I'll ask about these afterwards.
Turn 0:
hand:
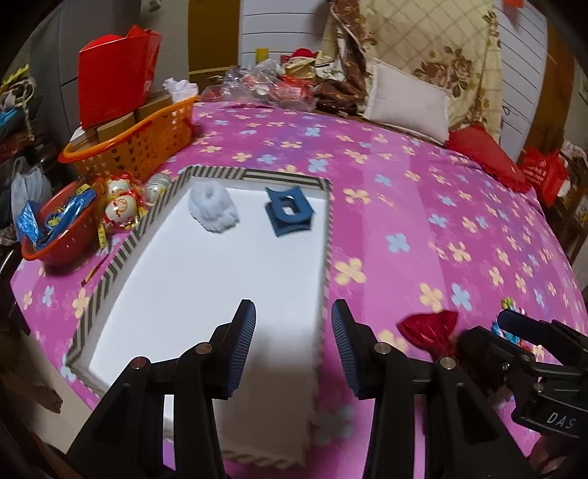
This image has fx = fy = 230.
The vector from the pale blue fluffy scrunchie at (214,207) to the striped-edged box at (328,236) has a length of 13.3 cm.
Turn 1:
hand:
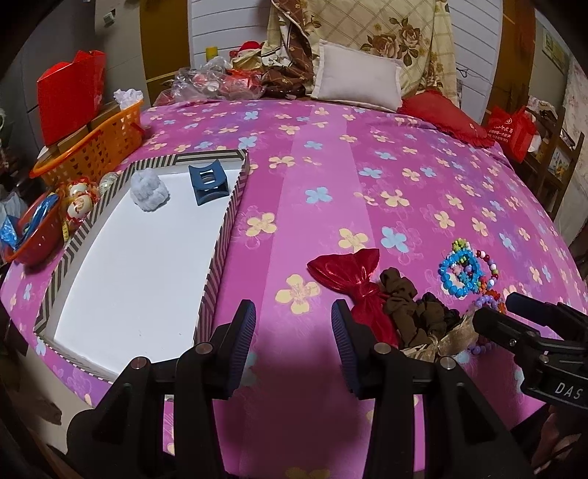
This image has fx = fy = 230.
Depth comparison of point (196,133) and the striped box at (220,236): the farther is point (196,133).
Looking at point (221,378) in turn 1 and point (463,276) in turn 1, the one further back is point (463,276) in turn 1.
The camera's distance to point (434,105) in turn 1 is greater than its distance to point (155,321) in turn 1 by 46.6 cm.
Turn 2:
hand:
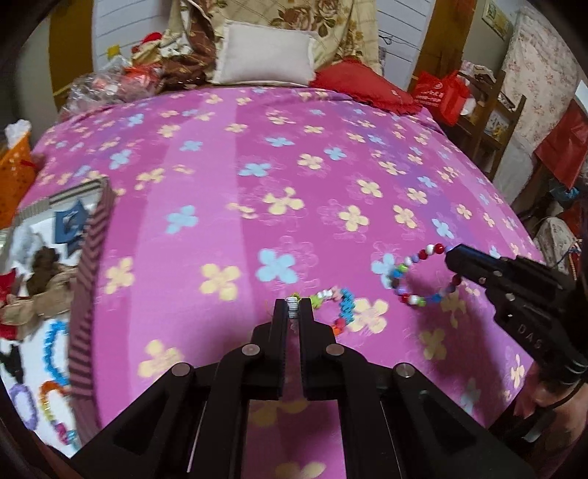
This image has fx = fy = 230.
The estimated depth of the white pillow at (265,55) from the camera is 64.2 cm.
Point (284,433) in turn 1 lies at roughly 12.7 cm from the camera.
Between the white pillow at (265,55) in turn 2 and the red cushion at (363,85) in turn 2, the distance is 40.3 cm.
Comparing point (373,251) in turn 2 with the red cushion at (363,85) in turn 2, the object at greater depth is the red cushion at (363,85) in turn 2.
